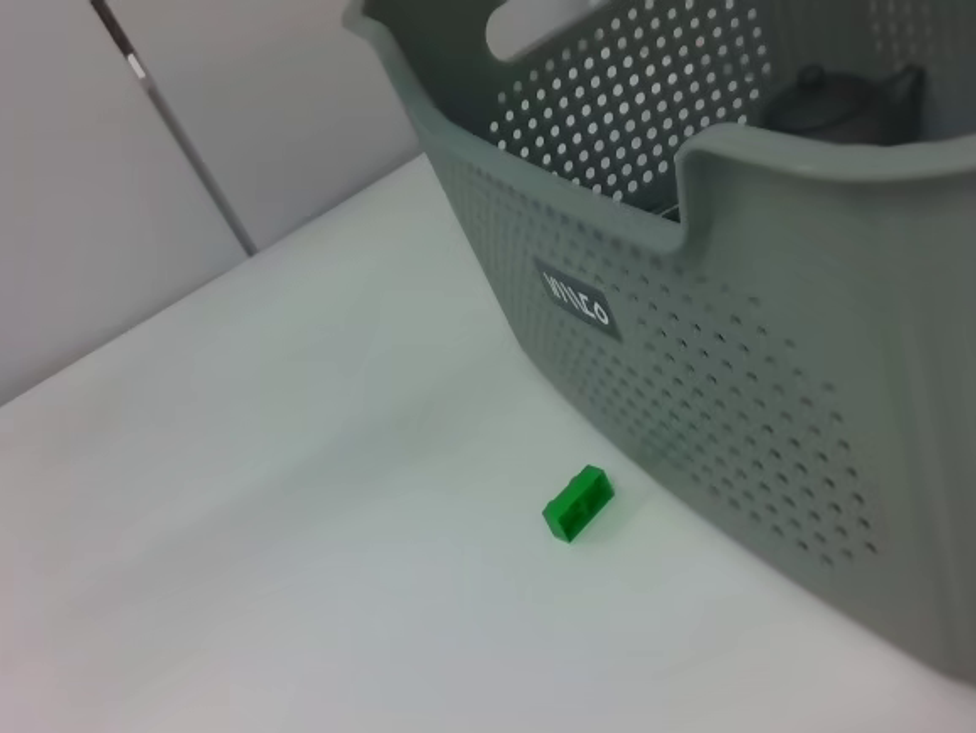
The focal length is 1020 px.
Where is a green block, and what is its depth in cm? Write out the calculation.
Location: (586, 494)
Edge pixels: (551, 531), (605, 477)
Apparent span = √((605 - 551)² + (531 - 477)²) = 76 px
True span ≈ 3.2 cm
Depth = focal length · true span / apparent span = 1020 · 3.2 / 76 = 42.9 cm
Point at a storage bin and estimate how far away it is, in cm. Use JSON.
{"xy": [777, 347], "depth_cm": 26.6}
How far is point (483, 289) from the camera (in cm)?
61.6
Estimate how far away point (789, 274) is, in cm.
23.9
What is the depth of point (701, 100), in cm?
56.2
